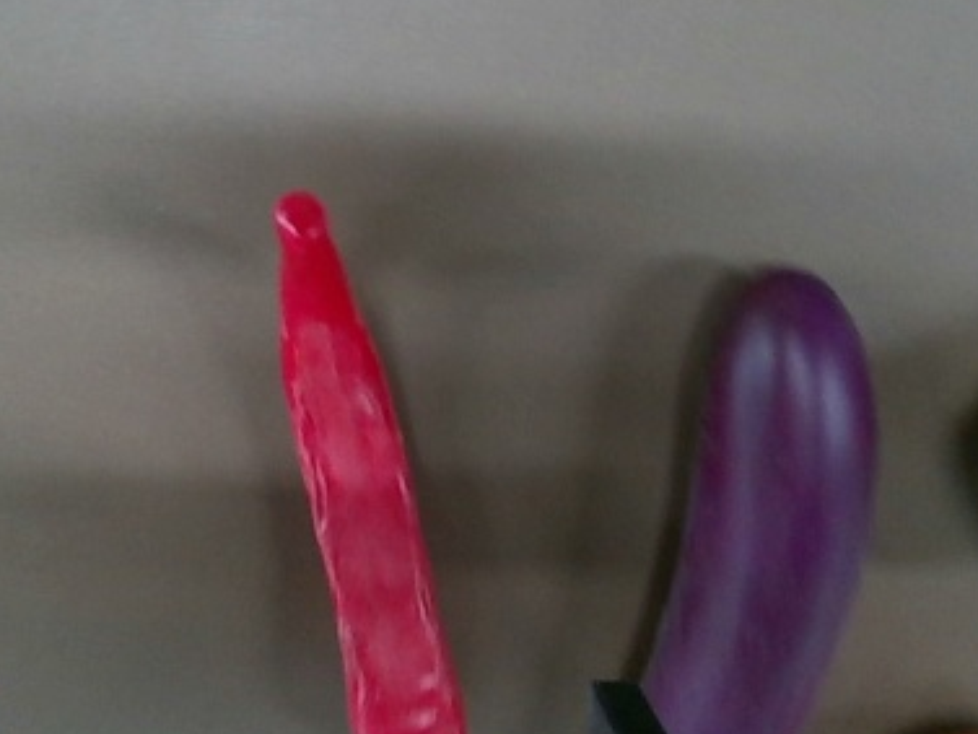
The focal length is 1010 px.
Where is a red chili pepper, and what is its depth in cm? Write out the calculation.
Location: (395, 662)
Opposite edges: (314, 525), (413, 506)
Span in pixels = sqrt((413 - 314)**2 + (525 - 506)**2) = 101 px
True span ~ 2.4 cm
Distance = focal length * true span / span in pixels = 1010 * 2.4 / 101 = 24.0 cm
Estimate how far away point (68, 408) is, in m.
0.25
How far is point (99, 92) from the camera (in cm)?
22.7
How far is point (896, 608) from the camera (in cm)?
27.1
